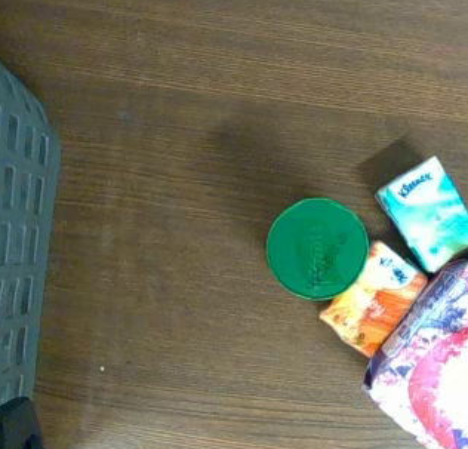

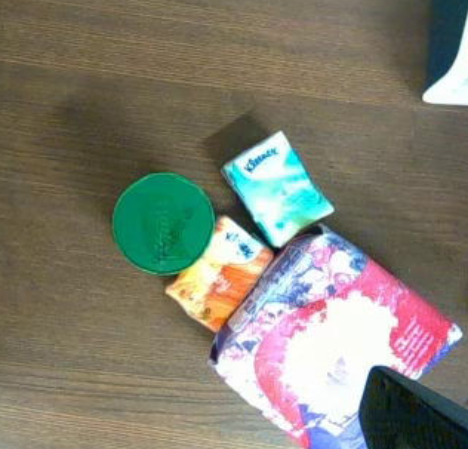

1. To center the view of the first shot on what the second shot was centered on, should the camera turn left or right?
Right
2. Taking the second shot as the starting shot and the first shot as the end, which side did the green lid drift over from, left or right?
Left
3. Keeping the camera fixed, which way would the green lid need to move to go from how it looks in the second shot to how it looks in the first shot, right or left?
Right
